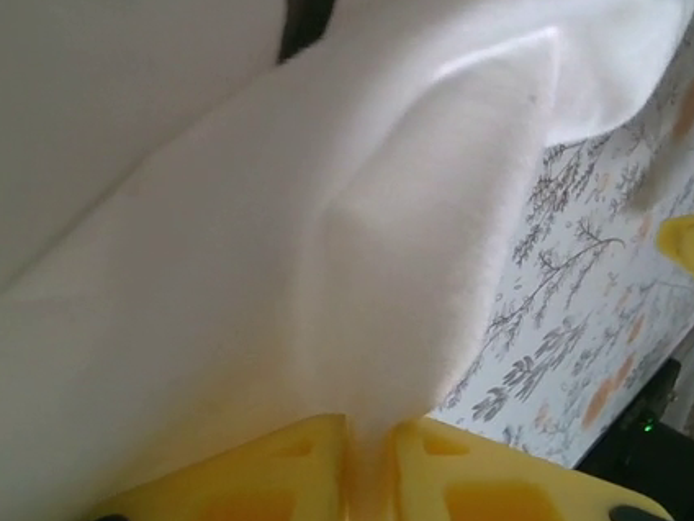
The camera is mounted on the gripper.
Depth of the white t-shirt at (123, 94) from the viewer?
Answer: Around 9.8 cm
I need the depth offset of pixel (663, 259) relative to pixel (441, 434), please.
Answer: Around 32.3 cm
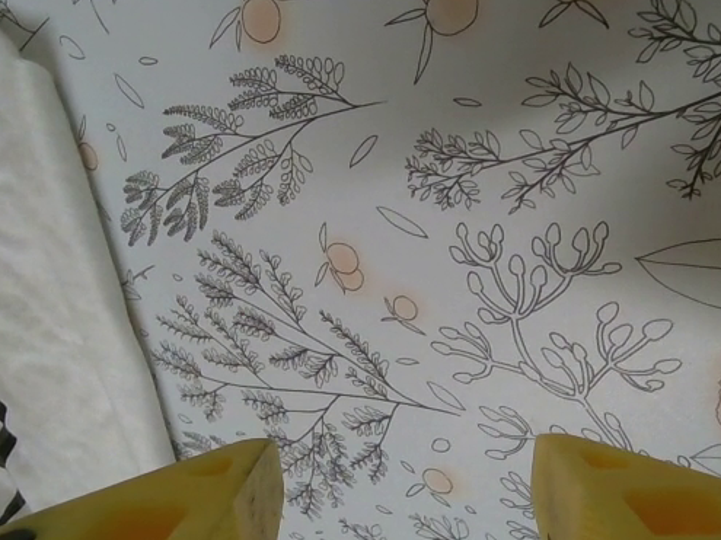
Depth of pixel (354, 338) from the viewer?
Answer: Around 15.5 cm
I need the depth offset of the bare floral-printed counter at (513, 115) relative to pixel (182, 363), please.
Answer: Around -9.9 cm
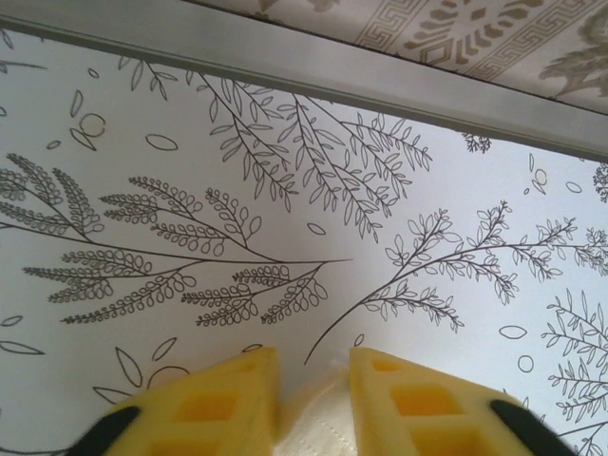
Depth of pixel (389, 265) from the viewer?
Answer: Around 11.1 cm
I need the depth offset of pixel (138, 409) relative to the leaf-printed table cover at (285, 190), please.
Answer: Around -4.2 cm
